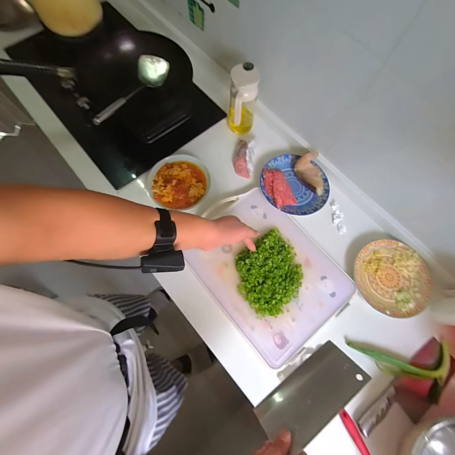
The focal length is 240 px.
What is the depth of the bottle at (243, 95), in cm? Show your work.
Edge pixels: (245, 62), (241, 134)
Physical size ≈ 22.1 cm
Size in pixels = sqrt((245 - 241)^2 + (134 - 62)^2) = 72 px
Depth = focal length * physical size / size in pixels = 240 * 22.1 / 72 = 73.7 cm
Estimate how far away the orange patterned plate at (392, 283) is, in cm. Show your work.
Edge pixels: (393, 240), (393, 317)
Physical size ≈ 21.3 cm
Size in pixels = 317 - 240 = 77 px
Depth = focal length * physical size / size in pixels = 240 * 21.3 / 77 = 66.4 cm
